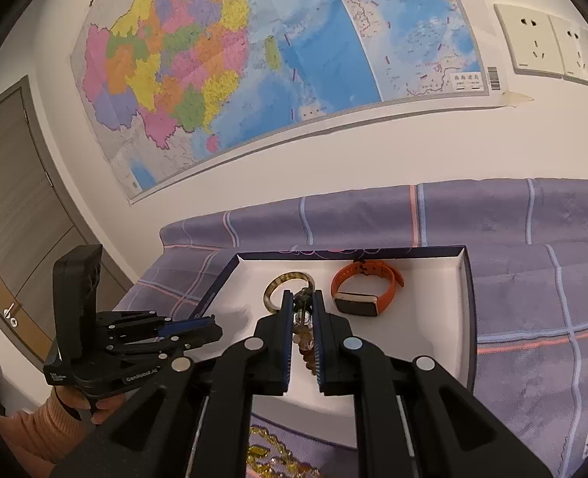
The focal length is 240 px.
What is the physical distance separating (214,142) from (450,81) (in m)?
0.362

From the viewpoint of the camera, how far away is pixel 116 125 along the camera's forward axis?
441 mm

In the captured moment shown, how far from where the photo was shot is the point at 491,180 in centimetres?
21.3

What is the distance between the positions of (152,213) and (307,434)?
2.328 feet

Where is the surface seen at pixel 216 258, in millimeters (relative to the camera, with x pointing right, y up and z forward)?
(-137, -34, 403)

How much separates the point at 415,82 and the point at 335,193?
0.637 feet

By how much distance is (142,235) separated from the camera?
0.802m

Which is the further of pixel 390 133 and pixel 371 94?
pixel 390 133

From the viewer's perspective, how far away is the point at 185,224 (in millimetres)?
540

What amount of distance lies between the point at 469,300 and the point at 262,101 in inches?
13.19

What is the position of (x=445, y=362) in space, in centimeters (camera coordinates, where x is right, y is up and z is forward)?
(12.1, -10.0, 14.3)

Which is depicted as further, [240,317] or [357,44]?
[240,317]

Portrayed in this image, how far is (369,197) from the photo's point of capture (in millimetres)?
303

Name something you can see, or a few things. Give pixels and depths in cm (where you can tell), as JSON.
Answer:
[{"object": "bracelet", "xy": [303, 329]}, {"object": "map", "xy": [222, 66], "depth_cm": 26.3}, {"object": "bangle", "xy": [278, 284]}, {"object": "smartwatch", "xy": [362, 290]}]

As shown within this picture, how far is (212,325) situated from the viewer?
20.5 cm

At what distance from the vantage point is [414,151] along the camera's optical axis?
9.89 inches

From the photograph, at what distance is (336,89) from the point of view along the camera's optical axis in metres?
0.239

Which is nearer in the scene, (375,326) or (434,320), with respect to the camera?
(434,320)
